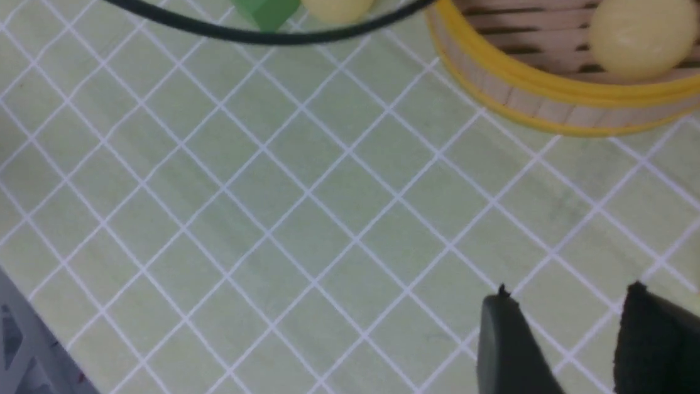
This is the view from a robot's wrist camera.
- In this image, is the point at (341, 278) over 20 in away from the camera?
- no
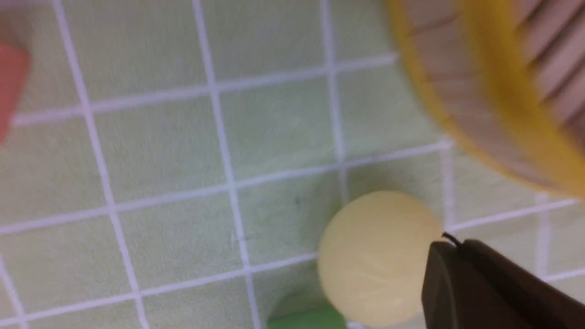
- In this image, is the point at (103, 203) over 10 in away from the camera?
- no
